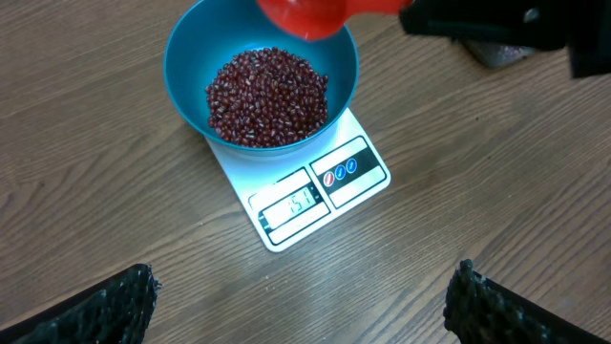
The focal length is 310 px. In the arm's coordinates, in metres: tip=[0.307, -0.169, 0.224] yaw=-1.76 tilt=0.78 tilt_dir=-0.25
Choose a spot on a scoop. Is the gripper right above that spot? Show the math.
Scoop: at (310, 18)
Where the gripper would land: (290, 277)
Error right in the picture ≈ 0.007 m
Error up in the picture ≈ 0.167 m
Picture right, in the arm's axes = (cos(yaw), sin(yaw)) = (cos(-1.76), sin(-1.76)) = (-0.188, -0.982)
Picture up, in the arm's axes = (-sin(yaw), cos(yaw)) = (0.982, -0.188)
Move = error right × picture right + error up × picture up = 0.007 × (-0.188, -0.982) + 0.167 × (0.982, -0.188) = (0.163, -0.038) m
Goal = tip + move = (0.307, -0.169) + (0.163, -0.038) = (0.470, -0.207) m
Length of the move = √(0.163² + (-0.038)²) = 0.167 m
Lined up (within 0.02 m)? 0.167 ≥ 0.02, so no
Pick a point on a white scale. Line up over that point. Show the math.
White scale: at (298, 187)
Where the gripper would land: (290, 277)
Error right in the picture ≈ 0.005 m
Error up in the picture ≈ 0.089 m
Picture right, in the arm's axes = (cos(yaw), sin(yaw)) = (cos(-1.76), sin(-1.76)) = (-0.188, -0.982)
Picture up, in the arm's axes = (-sin(yaw), cos(yaw)) = (0.982, -0.188)
Move = error right × picture right + error up × picture up = 0.005 × (-0.188, -0.982) + 0.089 × (0.982, -0.188) = (0.086, -0.022) m
Goal = tip + move = (0.307, -0.169) + (0.086, -0.022) = (0.393, -0.191) m
Length of the move = √(0.086² + (-0.022)²) = 0.089 m
Lined up to begin with (within 0.02 m)? 0.089 ≥ 0.02, so no
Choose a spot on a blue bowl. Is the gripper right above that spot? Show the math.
Blue bowl: at (223, 28)
Where the gripper would land: (290, 277)
Error right in the picture ≈ -0.074 m
Error up in the picture ≈ 0.239 m
Picture right, in the arm's axes = (cos(yaw), sin(yaw)) = (cos(-1.76), sin(-1.76)) = (-0.188, -0.982)
Picture up, in the arm's axes = (-sin(yaw), cos(yaw)) = (0.982, -0.188)
Move = error right × picture right + error up × picture up = -0.074 × (-0.188, -0.982) + 0.239 × (0.982, -0.188) = (0.249, 0.028) m
Goal = tip + move = (0.307, -0.169) + (0.249, 0.028) = (0.556, -0.141) m
Length of the move = √(0.249² + 0.028²) = 0.251 m
Lined up (within 0.02 m)? 0.251 ≥ 0.02, so no
